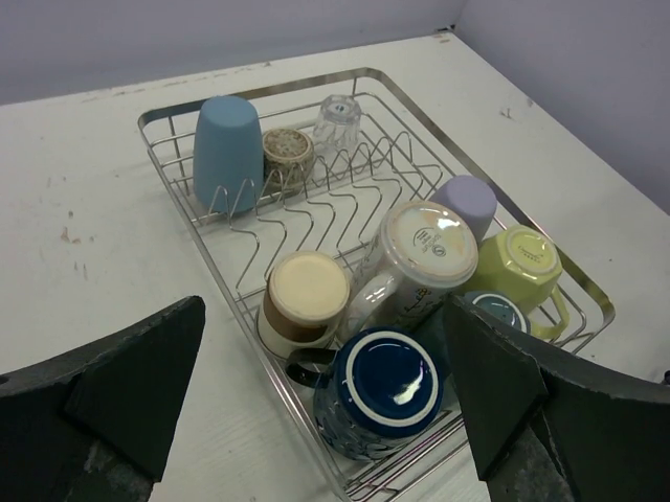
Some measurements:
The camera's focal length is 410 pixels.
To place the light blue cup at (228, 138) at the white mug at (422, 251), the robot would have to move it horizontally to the right in the image.
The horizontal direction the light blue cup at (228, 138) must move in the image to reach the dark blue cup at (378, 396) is right.
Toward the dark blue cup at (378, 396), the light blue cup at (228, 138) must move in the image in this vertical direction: down.
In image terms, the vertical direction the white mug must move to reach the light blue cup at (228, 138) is up.
